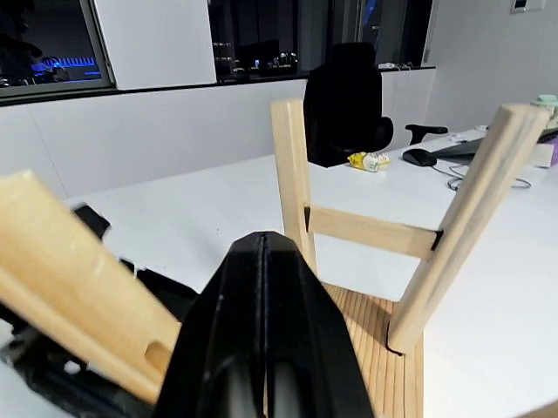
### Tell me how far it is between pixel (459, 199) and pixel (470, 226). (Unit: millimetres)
20 mm.

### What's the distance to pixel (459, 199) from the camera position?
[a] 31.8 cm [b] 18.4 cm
b

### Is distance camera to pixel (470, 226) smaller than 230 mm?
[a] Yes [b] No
a

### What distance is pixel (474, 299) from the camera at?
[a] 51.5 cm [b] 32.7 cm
b

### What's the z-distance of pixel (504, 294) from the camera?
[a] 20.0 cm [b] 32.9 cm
b

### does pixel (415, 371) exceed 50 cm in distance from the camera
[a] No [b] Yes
a

